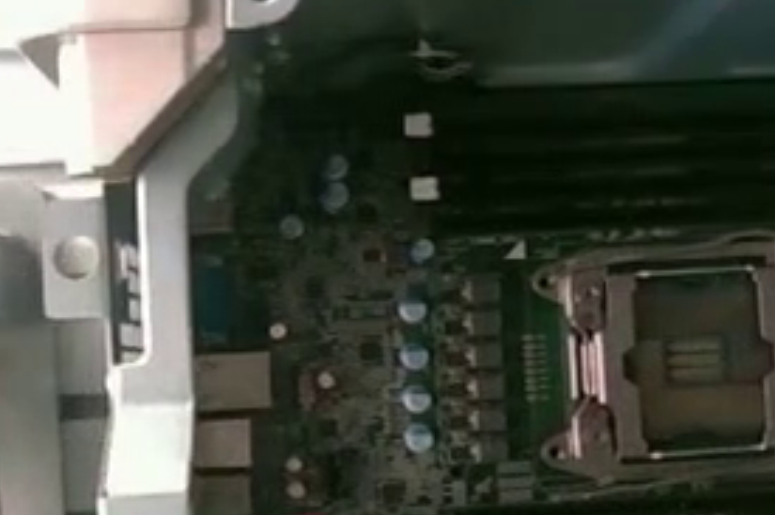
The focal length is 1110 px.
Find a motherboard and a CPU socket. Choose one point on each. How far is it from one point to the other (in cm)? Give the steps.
Motherboard: at (610, 389), depth ≈ 35.5 cm
CPU socket: at (697, 339), depth ≈ 36.1 cm
Difference in the image plane ≈ 3.4 cm
Depth difference = 36.1 - 35.5 = 0.6 cm
Distance = √(difference in the image plane² + depth difference²) = √(3.4² + 0.6²) = 3.5 cm
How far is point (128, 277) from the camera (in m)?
0.227
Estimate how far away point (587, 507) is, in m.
0.359
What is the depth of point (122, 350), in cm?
22.6
